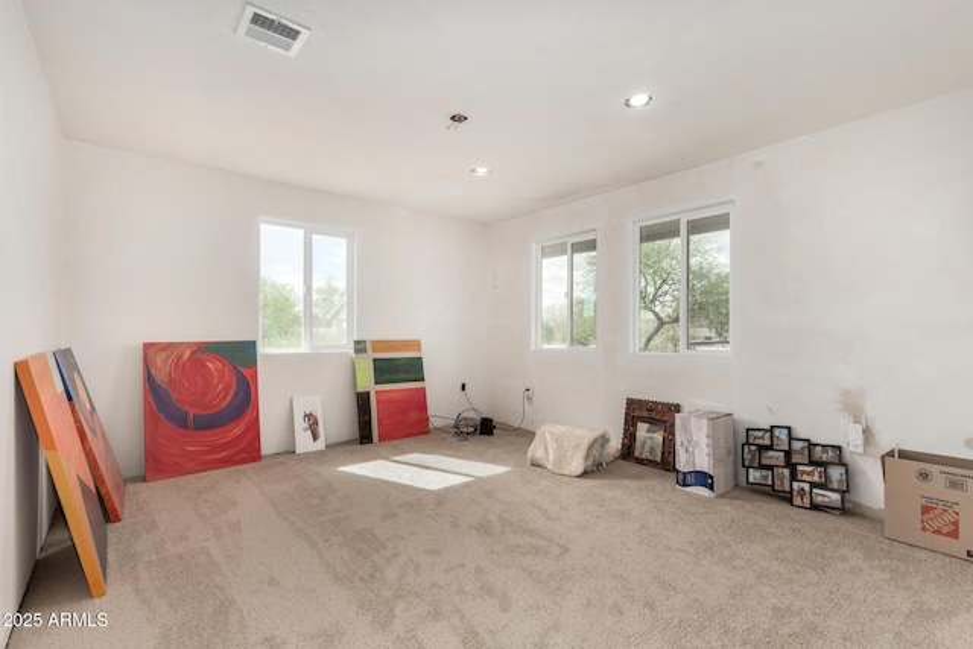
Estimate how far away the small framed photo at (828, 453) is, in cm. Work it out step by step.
Edges: (810, 453), (841, 454)
Physical span: about 21.2 cm
Apparent span = sqrt((841 - 810)^2 + (454 - 453)^2) = 31 px
Focal length: about 460 px
Distance from the camera = focal length * physical span / apparent span = 460 * 21.2 / 31 = 314.6 cm
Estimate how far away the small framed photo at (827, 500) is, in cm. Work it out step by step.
Edges: (811, 497), (844, 501)
Physical span: about 22.1 cm
Apparent span = sqrt((844 - 811)^2 + (501 - 497)^2) = 33 px
Distance from the camera = focal length * physical span / apparent span = 460 * 22.1 / 33 = 308.1 cm
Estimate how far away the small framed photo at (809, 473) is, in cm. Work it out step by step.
Edges: (793, 473), (824, 475)
Physical span: about 21.1 cm
Apparent span = sqrt((824 - 793)^2 + (475 - 473)^2) = 31 px
Distance from the camera = focal length * physical span / apparent span = 460 * 21.1 / 31 = 313.1 cm
